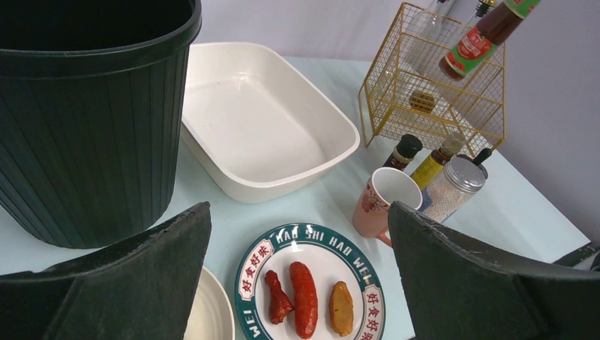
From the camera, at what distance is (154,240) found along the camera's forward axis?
3.79 inches

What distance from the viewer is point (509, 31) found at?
1.551 ft

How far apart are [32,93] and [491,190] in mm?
791

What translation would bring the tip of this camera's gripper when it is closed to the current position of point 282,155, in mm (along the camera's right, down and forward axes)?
(-35, -47, 418)

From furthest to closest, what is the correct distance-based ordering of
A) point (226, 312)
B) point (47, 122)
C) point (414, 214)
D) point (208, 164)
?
point (208, 164)
point (226, 312)
point (47, 122)
point (414, 214)

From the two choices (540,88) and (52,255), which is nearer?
(52,255)

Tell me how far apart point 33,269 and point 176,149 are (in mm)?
204

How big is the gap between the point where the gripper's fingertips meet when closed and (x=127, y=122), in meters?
0.18

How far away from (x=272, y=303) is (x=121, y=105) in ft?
0.89

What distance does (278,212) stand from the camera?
483mm

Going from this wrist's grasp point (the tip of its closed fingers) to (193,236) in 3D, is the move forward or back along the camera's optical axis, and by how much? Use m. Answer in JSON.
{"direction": "back", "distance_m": 0.024}

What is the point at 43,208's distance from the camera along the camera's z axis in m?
0.29

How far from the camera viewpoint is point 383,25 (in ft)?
2.95

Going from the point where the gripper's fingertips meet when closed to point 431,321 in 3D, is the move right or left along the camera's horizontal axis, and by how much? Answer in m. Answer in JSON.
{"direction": "right", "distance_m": 0.045}

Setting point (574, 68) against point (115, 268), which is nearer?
point (115, 268)

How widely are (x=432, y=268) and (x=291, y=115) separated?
22.56 inches

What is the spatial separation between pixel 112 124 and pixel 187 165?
0.26 meters

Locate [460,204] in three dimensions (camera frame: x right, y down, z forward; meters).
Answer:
(0.241, 0.051, 0.459)

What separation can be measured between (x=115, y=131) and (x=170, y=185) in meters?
0.16

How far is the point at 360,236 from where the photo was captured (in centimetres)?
49.9

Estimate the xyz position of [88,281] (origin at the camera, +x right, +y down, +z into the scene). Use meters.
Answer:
(-0.046, 0.024, 0.064)

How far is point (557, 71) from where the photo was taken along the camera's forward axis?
0.73 meters

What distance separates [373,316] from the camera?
39.5 centimetres

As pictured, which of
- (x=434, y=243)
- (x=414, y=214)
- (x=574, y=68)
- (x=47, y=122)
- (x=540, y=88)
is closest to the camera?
(x=434, y=243)

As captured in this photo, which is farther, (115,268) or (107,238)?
(107,238)

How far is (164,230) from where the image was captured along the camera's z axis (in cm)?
10.5

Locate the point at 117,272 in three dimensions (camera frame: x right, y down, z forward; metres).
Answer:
(-0.046, 0.025, 0.074)
